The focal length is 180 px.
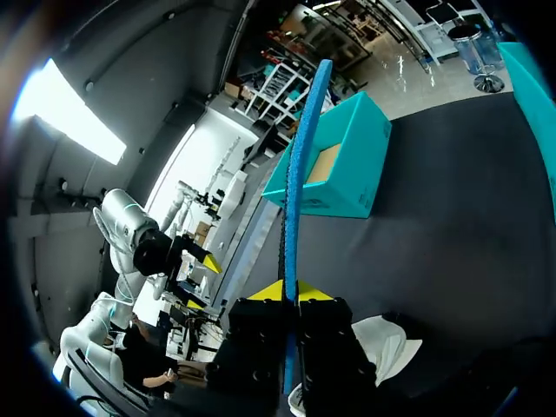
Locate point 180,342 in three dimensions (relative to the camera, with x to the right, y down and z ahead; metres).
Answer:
(-3.141, 3.634, 3.450)

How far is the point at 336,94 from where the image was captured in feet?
8.702

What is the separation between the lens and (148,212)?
3.558 metres

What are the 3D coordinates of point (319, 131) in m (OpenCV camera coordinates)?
(0.100, -0.300, 0.616)

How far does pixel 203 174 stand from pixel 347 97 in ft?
12.406

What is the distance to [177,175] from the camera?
12.977ft

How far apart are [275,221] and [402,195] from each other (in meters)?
0.557

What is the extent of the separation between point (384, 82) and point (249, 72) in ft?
7.707

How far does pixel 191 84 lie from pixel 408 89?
4913 millimetres

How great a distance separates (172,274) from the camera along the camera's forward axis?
0.988 feet

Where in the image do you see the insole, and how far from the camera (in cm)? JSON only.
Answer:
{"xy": [300, 174], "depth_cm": 8.0}

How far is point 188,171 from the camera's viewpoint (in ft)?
13.360

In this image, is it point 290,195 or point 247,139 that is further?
point 247,139

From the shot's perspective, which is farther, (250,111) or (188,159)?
(250,111)

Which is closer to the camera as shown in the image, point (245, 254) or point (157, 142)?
point (245, 254)

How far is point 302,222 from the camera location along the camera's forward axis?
1.956 feet

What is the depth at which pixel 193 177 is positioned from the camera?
413.7cm

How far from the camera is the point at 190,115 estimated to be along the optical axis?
3806 mm
